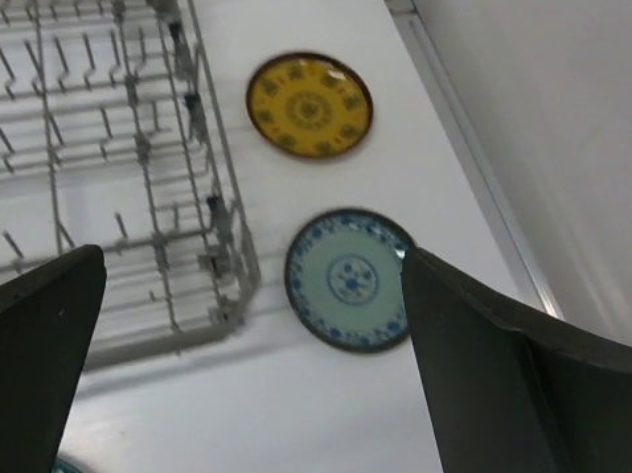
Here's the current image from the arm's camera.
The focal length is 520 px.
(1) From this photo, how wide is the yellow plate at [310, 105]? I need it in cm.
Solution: 15.0 cm
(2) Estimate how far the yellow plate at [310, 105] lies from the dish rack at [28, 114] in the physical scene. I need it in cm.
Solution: 31.2 cm
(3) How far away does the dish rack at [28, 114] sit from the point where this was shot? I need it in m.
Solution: 0.543 m
